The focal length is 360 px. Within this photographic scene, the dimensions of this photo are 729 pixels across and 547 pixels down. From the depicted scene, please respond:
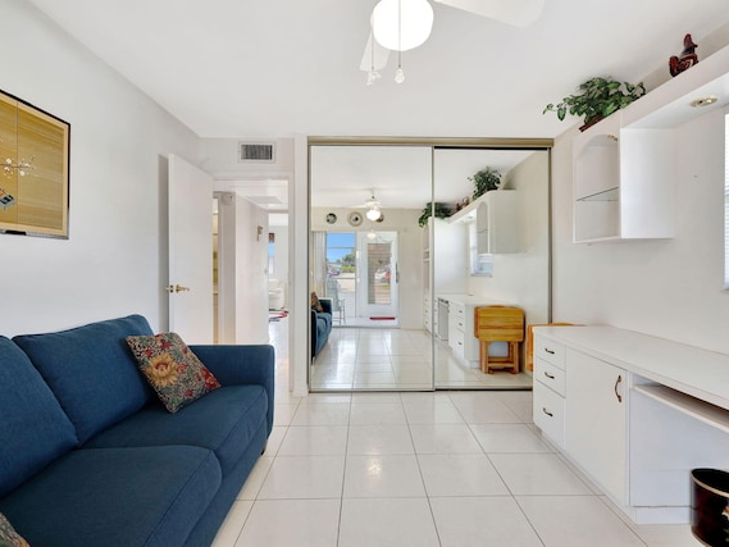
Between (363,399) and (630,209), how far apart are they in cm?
256

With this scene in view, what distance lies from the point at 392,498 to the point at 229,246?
3706 mm

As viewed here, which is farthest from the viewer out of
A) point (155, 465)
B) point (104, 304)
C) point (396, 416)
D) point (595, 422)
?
point (396, 416)

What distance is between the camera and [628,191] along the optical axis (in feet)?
6.80

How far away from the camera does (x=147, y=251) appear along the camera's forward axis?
277 centimetres

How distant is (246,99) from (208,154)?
1114mm

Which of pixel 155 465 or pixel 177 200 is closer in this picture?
pixel 155 465

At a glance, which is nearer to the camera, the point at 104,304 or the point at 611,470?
the point at 611,470

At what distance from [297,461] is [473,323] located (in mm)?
2575

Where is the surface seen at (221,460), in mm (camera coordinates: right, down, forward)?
(-620, 809, 1571)

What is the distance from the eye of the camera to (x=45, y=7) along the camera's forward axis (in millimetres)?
1811

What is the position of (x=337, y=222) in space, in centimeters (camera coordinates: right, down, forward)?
(-39, -75, 529)

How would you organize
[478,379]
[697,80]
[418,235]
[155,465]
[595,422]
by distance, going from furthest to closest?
1. [418,235]
2. [478,379]
3. [595,422]
4. [697,80]
5. [155,465]

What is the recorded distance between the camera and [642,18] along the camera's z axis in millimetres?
1798

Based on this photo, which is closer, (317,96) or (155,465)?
(155,465)

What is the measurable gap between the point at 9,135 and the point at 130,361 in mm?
1198

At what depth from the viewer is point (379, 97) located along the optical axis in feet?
8.77

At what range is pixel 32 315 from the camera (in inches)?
70.7

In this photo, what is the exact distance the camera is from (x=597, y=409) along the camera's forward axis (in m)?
1.89

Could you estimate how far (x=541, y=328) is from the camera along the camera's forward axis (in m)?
2.59

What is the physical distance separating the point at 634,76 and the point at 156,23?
2.90m

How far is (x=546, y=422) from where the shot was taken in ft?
7.90

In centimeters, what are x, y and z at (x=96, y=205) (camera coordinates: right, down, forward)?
(-164, -42, 224)
